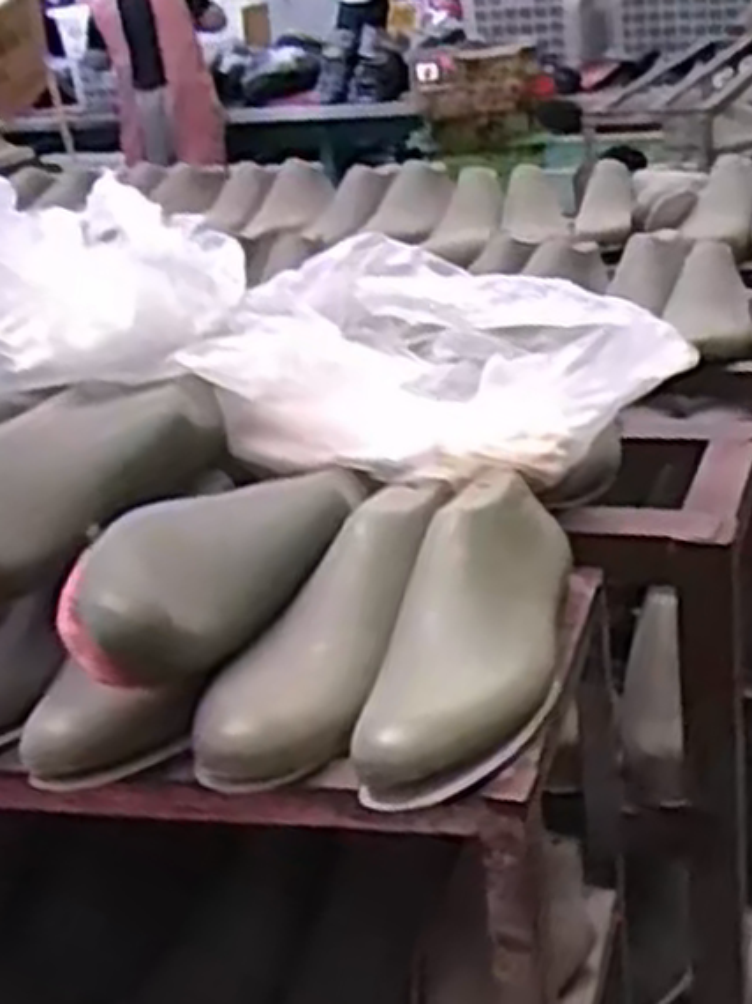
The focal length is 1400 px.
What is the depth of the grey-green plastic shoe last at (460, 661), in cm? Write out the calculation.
Opposite edges: (516, 472), (392, 811)
True span ≈ 20.0 cm
Apparent span = √((516 − 392)² + (811 − 472)²) = 361 px
Depth = focal length × true span ÷ apparent span = 1400 × 20.0 ÷ 361 = 77.6 cm
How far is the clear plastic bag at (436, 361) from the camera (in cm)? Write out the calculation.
Opposite edges: (181, 351), (653, 390)
True span ≈ 31.9 cm
Apparent span = √((653 − 181)² + (390 − 351)²) = 474 px
Depth = focal length × true span ÷ apparent span = 1400 × 31.9 ÷ 474 = 94.2 cm
